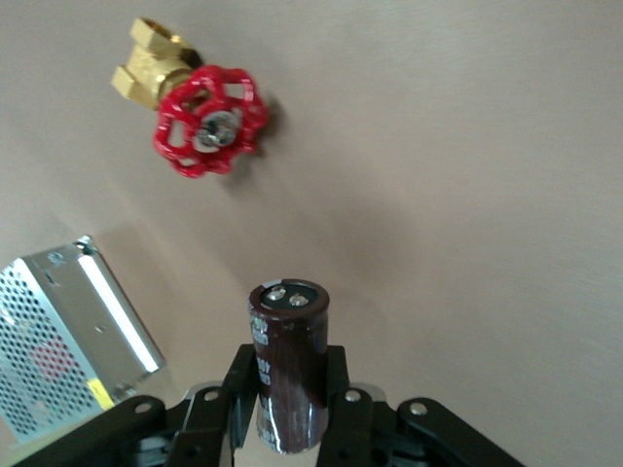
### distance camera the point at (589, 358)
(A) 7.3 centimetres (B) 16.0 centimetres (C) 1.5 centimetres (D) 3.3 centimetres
B

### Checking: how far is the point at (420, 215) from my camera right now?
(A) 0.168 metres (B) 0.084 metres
A

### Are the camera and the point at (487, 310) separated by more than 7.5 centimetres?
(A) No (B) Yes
B

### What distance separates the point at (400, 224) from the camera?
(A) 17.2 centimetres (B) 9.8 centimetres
A

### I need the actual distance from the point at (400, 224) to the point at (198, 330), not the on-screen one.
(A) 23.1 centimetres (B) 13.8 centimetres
B

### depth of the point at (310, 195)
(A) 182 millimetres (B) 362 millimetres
A

